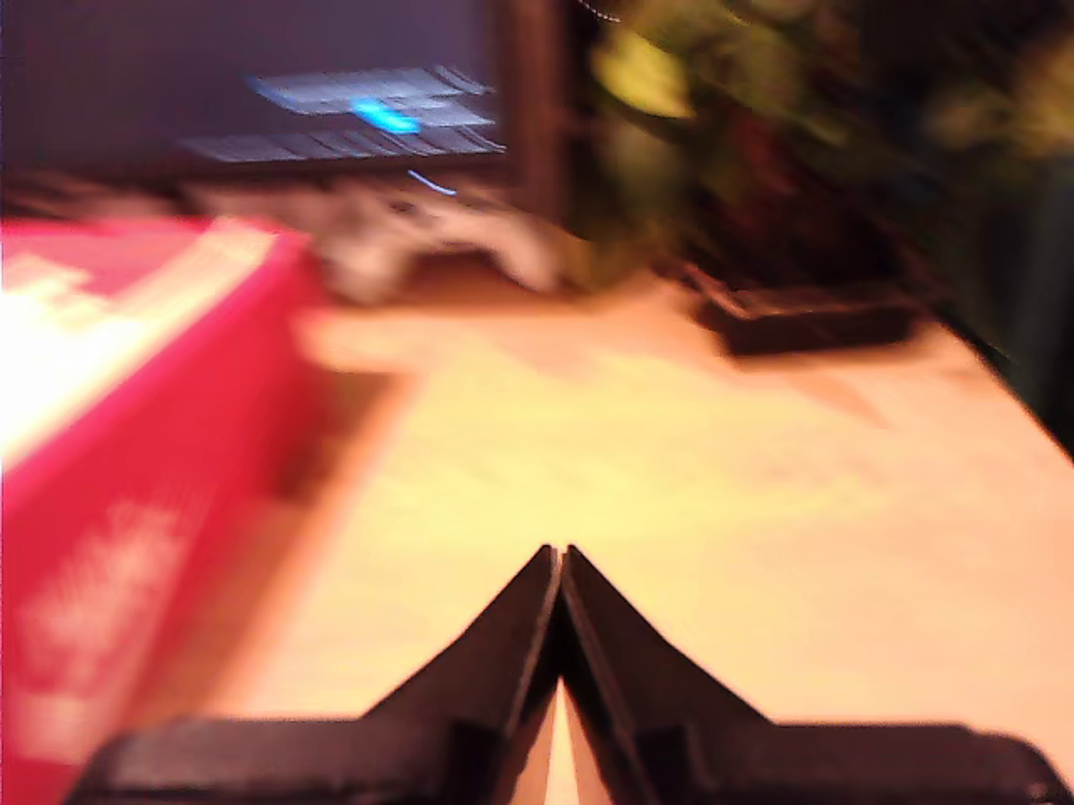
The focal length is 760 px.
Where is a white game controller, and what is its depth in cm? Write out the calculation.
Position in the image: (405, 225)
Opposite edges: (323, 246), (549, 246)
Size in pixels = 549 − 323 = 226 px
True size ≈ 16.8 cm
Depth = focal length × true size / size in pixels = 760 × 16.8 / 226 = 56.5 cm
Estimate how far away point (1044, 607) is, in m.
0.279
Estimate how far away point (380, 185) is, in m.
0.448
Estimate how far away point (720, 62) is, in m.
0.388
